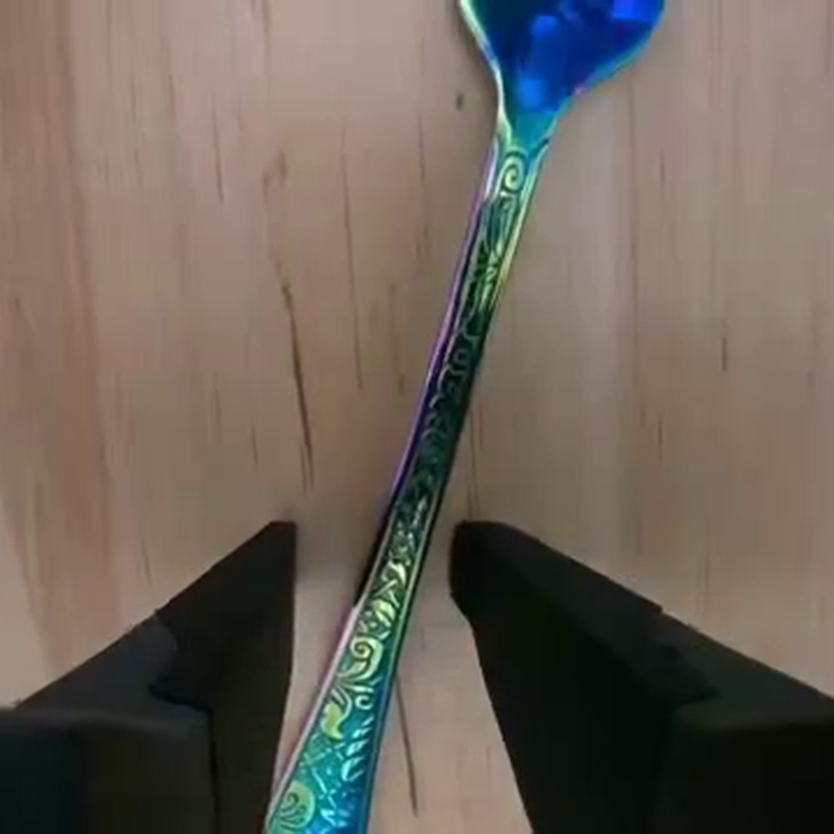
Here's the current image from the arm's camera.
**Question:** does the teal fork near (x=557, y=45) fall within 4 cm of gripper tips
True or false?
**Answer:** False.

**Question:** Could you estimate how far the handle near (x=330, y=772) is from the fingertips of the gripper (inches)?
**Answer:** 1.3

